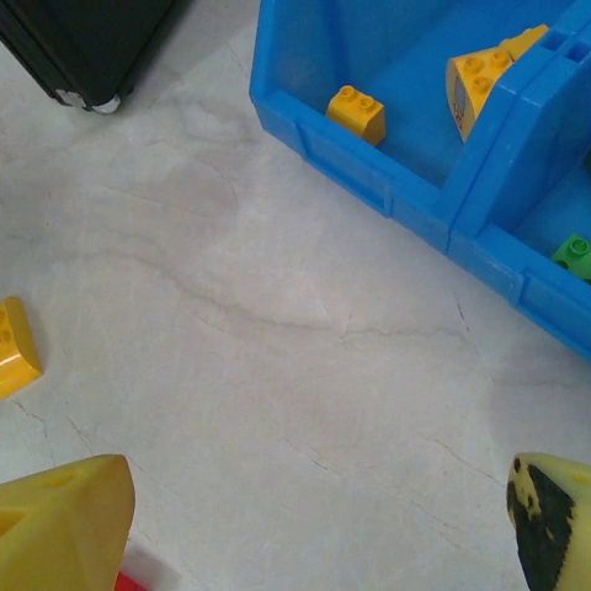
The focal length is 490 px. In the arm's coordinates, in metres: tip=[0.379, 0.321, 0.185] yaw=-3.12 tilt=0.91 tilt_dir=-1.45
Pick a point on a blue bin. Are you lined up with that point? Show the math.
Blue bin: at (499, 197)
Spot straight below the gripper: (365, 510)
Gap right in the image: about 0.071 m
Gap up in the image: about 0.124 m
Image right, in the arm's axes = (cos(yaw), sin(yaw)) = (cos(-3.12), sin(-3.12)) = (-1.000, -0.022)
Image up, in the arm's axes = (-sin(yaw), cos(yaw)) = (0.022, -1.000)
Move = gap right * image right + gap up * image up = 0.071 * (-1.000, -0.022) + 0.124 * (0.022, -1.000) = (-0.068, -0.126) m
New position = tip + move = (0.379, 0.321) + (-0.068, -0.126) = (0.311, 0.195) m
Length of the move = sqrt((-0.068)^2 + (-0.126)^2) = 0.143 m
Lined up (within 0.02 m)? 0.143 >= 0.02, so no
